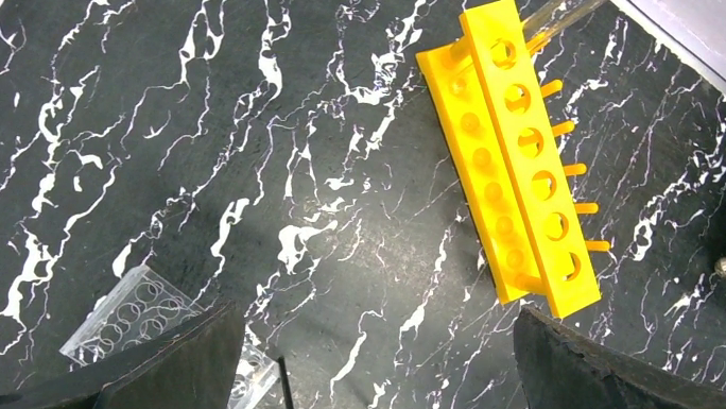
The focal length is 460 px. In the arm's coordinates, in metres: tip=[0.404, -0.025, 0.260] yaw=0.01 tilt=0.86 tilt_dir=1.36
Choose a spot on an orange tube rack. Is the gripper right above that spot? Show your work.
Orange tube rack: at (514, 159)
Where the gripper would land: (304, 267)
Offset right in the image: about 0.137 m
Offset up in the image: about 0.081 m
Image right, in the arm's axes = (cos(yaw), sin(yaw)) = (cos(0.01), sin(0.01)) = (1.000, 0.010)
Image up, in the arm's axes = (-sin(yaw), cos(yaw)) = (-0.010, 1.000)
Move = offset right * image right + offset up * image up = 0.137 * (1.000, 0.010) + 0.081 * (-0.010, 1.000) = (0.136, 0.082) m
Target = tip + move = (0.404, -0.025) + (0.136, 0.082) = (0.540, 0.057) m
Length of the move = sqrt(0.136^2 + 0.082^2) = 0.159 m
Lined up (within 0.02 m)? 0.159 >= 0.02, so no
